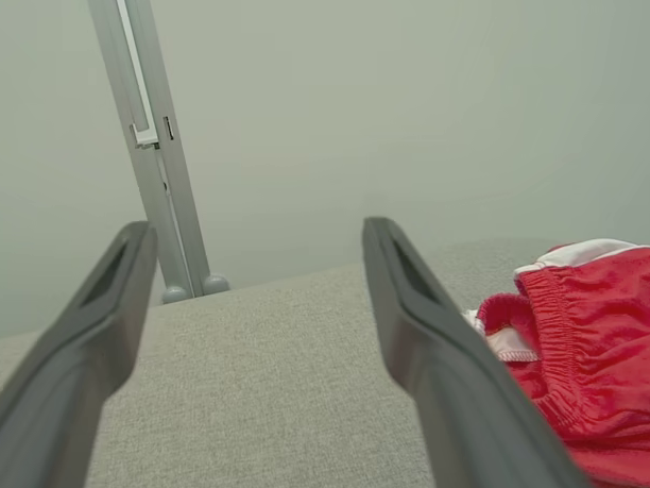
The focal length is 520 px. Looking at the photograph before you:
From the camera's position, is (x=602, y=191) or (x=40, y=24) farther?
(x=602, y=191)

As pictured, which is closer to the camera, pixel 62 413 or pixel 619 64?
pixel 62 413

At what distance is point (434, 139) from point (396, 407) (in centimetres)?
54.8

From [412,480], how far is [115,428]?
0.613 feet

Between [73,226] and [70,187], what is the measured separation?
0.198 ft

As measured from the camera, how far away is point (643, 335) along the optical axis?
34.1 cm

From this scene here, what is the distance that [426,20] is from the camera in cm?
73.9

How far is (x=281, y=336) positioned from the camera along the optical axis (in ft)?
1.385

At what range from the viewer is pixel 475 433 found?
0.235 feet

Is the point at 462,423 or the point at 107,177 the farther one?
the point at 107,177

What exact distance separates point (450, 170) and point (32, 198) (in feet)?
2.059

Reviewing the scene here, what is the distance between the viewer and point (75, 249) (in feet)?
2.422

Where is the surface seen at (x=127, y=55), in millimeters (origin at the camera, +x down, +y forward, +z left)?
(-255, 661, 266)

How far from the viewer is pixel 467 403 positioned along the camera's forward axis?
0.075 m

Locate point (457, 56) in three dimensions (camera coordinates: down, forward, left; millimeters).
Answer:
(-270, 770, -188)

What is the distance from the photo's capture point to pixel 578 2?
777 millimetres

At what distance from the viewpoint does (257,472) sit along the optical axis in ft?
0.995

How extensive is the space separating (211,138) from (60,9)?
0.876ft

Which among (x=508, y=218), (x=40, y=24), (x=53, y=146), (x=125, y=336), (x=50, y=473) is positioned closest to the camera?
(x=50, y=473)

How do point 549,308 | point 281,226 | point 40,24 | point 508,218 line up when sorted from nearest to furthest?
point 549,308, point 40,24, point 281,226, point 508,218

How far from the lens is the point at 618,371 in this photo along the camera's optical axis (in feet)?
1.025

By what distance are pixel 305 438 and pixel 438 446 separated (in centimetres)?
26.3

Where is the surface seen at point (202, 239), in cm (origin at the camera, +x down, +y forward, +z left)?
(-0.5, 79.4, 19.0)
